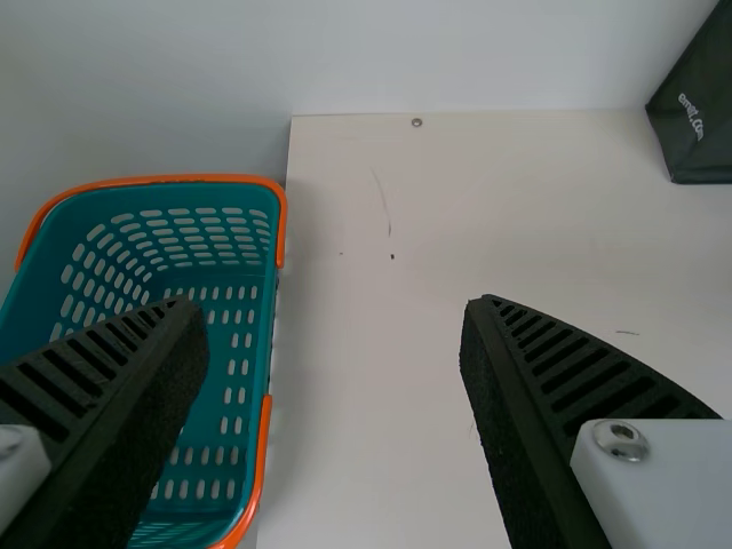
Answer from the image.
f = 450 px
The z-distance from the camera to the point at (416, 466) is 16 inches.
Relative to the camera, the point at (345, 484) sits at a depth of 16 inches.
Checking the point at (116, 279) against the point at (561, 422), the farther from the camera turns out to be the point at (116, 279).
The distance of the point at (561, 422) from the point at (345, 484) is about 14 inches.
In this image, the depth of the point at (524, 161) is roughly 22 inches.
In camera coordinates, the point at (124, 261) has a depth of 23 inches.
